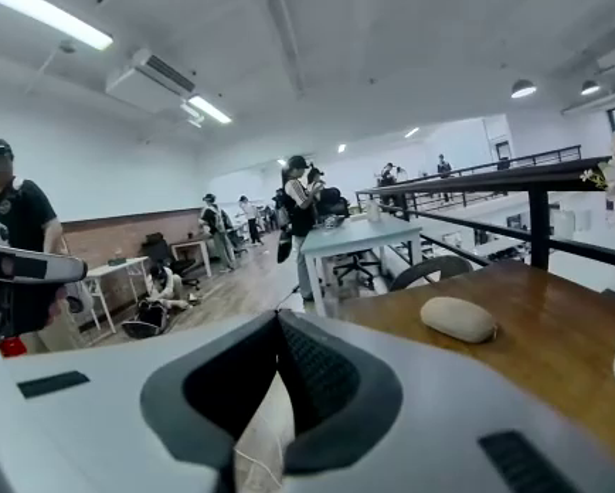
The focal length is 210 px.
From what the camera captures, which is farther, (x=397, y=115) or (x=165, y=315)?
(x=397, y=115)

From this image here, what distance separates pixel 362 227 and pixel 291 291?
1.336 metres

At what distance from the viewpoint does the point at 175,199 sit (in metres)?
3.777

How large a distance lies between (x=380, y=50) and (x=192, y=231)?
17.224 feet

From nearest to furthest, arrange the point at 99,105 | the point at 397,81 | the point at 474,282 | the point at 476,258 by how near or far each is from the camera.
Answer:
the point at 474,282
the point at 476,258
the point at 99,105
the point at 397,81

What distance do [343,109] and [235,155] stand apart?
8.588 ft

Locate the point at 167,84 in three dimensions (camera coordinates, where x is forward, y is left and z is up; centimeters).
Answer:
(171.7, 161.1, 184.9)

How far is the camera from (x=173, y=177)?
3718 millimetres

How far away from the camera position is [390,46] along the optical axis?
106.42 inches

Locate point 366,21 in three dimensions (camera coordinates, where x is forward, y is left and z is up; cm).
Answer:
(209.0, -100.5, 321.3)

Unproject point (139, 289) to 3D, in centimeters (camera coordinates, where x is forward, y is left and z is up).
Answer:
(271.4, 249.9, -76.0)

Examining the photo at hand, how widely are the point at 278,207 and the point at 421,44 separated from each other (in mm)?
3991

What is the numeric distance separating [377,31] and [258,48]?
1.960 metres

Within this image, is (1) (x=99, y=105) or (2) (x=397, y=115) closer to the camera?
(1) (x=99, y=105)

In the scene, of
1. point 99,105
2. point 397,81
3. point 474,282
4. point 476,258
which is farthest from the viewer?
point 397,81

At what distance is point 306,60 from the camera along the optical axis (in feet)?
9.241

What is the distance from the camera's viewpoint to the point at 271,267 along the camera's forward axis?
3782 millimetres

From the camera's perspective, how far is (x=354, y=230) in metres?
1.684

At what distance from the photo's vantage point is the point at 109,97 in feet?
5.851

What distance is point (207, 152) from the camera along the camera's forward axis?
438.2cm

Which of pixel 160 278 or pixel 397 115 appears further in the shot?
pixel 397 115

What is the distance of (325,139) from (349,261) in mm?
2849

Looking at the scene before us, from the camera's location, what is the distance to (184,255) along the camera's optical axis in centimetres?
365.3
